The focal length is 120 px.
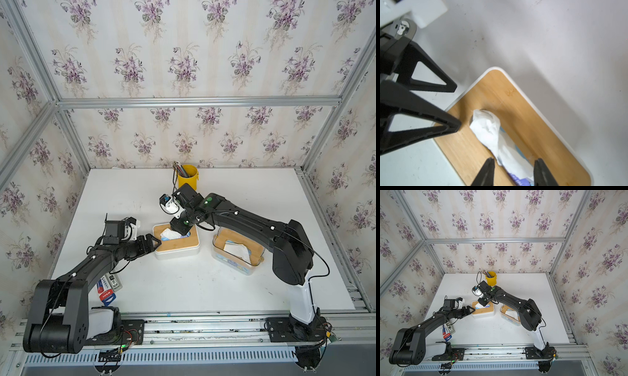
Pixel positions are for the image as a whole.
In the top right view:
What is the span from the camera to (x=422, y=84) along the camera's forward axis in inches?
7.23

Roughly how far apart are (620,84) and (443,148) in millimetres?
289

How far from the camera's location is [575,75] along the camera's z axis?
214 mm

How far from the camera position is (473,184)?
6.8cm

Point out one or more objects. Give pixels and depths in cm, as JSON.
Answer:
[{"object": "bamboo lid", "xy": [543, 137], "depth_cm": 13.8}]

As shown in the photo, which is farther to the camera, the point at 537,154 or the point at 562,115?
the point at 562,115

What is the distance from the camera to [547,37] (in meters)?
0.228

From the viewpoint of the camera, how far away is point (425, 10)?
0.106m

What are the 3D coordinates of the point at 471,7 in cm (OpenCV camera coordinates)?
(-6.5, -16.0, 25.4)

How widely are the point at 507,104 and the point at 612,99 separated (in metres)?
0.190

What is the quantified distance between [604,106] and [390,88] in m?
0.280

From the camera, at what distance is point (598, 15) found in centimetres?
22.2

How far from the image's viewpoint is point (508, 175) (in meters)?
0.138

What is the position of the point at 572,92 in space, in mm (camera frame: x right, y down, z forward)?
(122, -1, 210)

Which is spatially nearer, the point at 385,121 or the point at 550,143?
the point at 385,121

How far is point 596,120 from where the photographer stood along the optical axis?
0.200 metres

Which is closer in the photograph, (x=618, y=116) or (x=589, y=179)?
(x=589, y=179)

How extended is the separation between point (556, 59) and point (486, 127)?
0.174m
